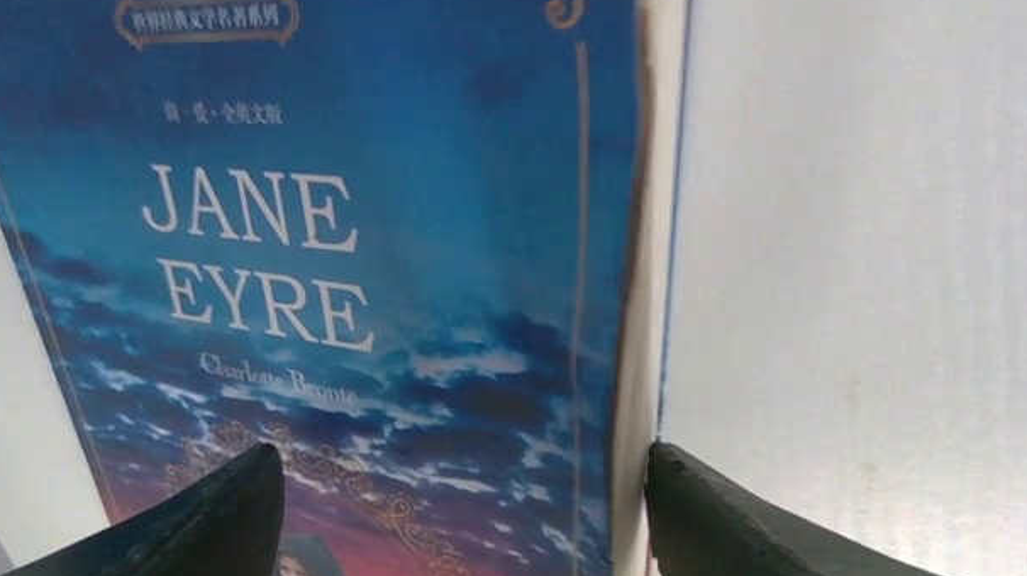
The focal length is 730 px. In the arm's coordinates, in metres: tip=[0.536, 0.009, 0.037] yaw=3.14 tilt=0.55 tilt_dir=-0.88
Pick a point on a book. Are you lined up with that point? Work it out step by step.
Book: at (305, 151)
Where the gripper would land: (463, 457)
Error right in the image ≈ -0.029 m
Error up in the image ≈ 0.060 m
Image right, in the arm's axes = (cos(yaw), sin(yaw)) = (cos(3.14), sin(3.14)) = (-1.000, 0.002)
Image up, in the arm's axes = (-sin(yaw), cos(yaw)) = (-0.002, -1.000)
Move = error right · image right + error up · image up = -0.029 · (-1.000, 0.002) + 0.060 · (-0.002, -1.000) = (0.029, -0.060) m
Goal = tip + move = (0.536, 0.009) + (0.029, -0.060) = (0.565, -0.051) m
Length of the move = √(0.029² + (-0.060)²) = 0.067 m
Lined up (within 0.02 m)? 0.067 ≥ 0.02, so no
